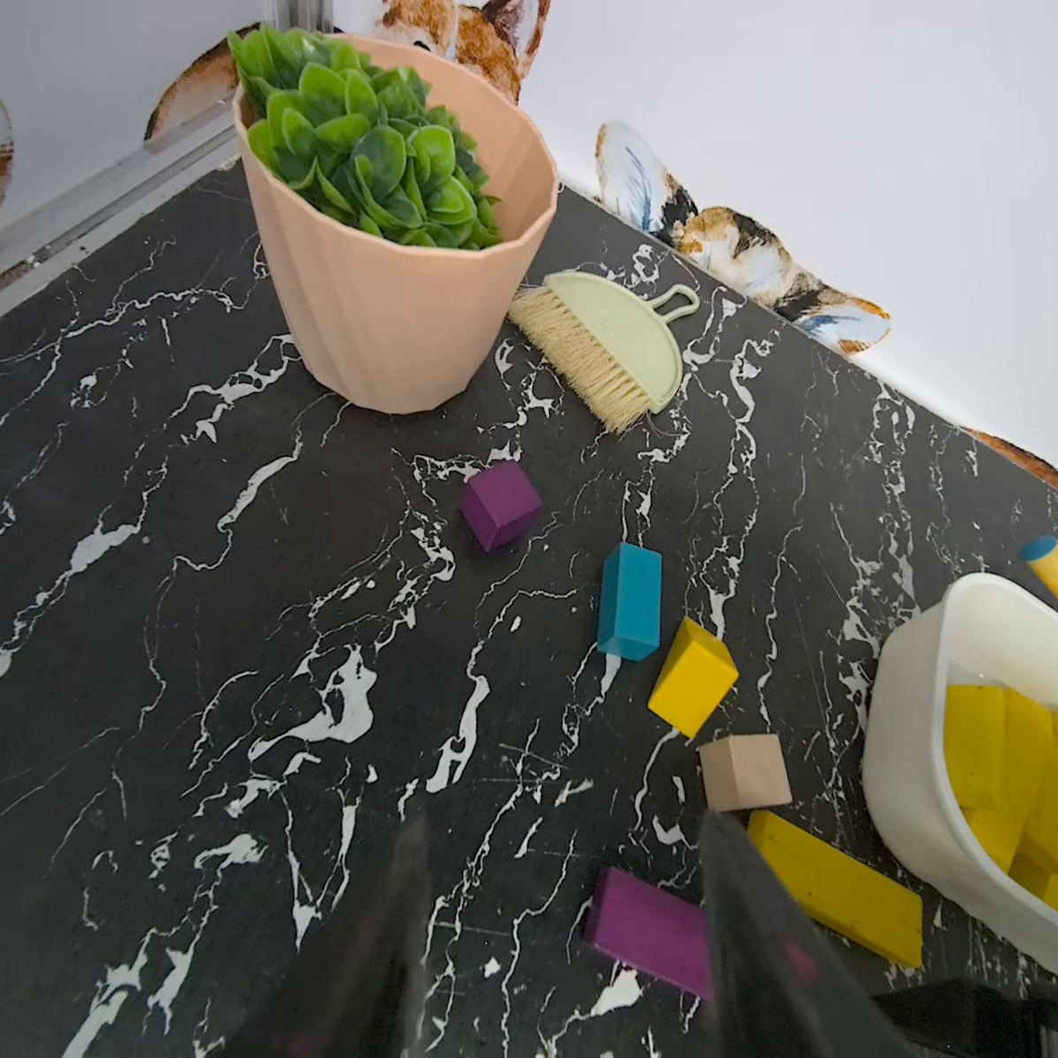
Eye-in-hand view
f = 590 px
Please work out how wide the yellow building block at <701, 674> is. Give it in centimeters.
A gripper closing on the yellow building block at <701, 674> needs an opening of about 4.7 cm.

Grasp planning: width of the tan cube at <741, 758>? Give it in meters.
Side to side, the width of the tan cube at <741, 758> is about 0.039 m.

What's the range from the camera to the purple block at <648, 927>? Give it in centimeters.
The estimated depth of the purple block at <648, 927> from the camera is 24.6 cm.

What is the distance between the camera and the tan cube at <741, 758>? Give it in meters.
The camera sees the tan cube at <741, 758> at a depth of 0.278 m.

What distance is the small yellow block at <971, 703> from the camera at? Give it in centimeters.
The small yellow block at <971, 703> sits 31.1 cm from the camera.

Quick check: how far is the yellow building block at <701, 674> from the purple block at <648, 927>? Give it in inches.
The Euclidean distance from the yellow building block at <701, 674> to the purple block at <648, 927> measures 4.2 in.

